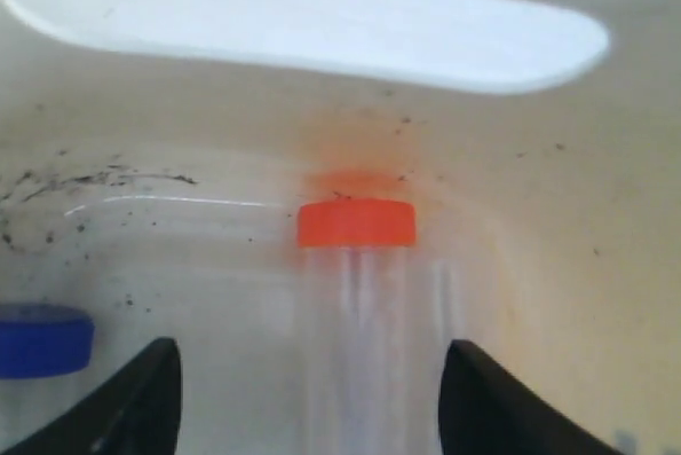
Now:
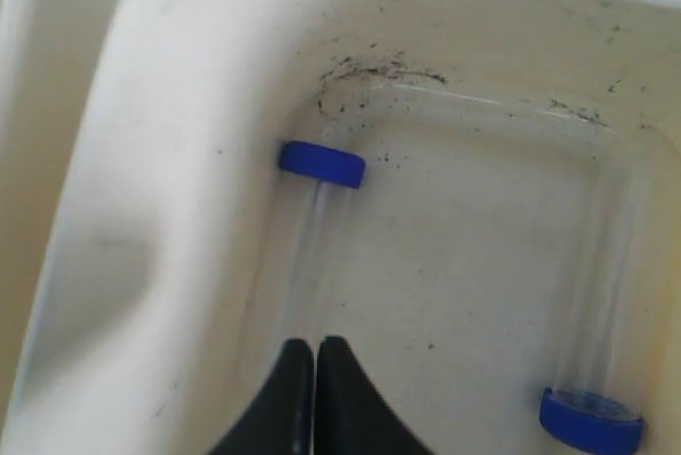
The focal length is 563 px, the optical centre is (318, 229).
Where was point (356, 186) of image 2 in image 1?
[83, 364]
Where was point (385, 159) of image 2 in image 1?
[127, 303]
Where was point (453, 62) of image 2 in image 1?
[197, 161]
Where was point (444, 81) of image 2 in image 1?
[194, 183]
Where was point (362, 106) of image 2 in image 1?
[80, 228]
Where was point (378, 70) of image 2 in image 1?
[92, 177]
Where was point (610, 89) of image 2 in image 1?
[402, 178]
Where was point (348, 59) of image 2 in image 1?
[29, 174]
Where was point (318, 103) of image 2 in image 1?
[4, 238]
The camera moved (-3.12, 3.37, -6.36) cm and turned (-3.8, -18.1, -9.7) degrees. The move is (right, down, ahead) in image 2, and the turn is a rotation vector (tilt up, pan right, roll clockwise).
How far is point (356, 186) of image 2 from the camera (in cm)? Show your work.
Match in image 1: (83, 364)
Lens distortion: small
With the camera's turn undone = (83, 364) rotated by (3.8, 18.1, 9.7) degrees = (260, 293)
Shift in y = 293 − 186 = 107 px
Pixels from centre = 293 − 229 = 64 px
Depth = (focal length × move down − pixels from centre × move ahead) ÷ shift = (563 × 3.37 − 64 × (-6.36)) ÷ 107 = (1897.31 − (-407.04)) ÷ 107 = 2304.35 ÷ 107 = 21.5 cm
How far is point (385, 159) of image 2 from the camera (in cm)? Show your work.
Match in image 1: (127, 303)
Lens distortion: small
With the camera's turn undone = (127, 303) rotated by (3.8, 18.1, 9.7) degrees = (306, 246)
Shift in y = 246 − 159 = 87 px
Pixels from centre = 246 − 229 = 17 px
Depth = (focal length × move down − pixels from centre × move ahead) ÷ shift = (563 × 3.37 − 17 × (-6.36)) ÷ 87 = (1897.31 − (-108.12)) ÷ 87 = 2005.43 ÷ 87 = 23.1 cm
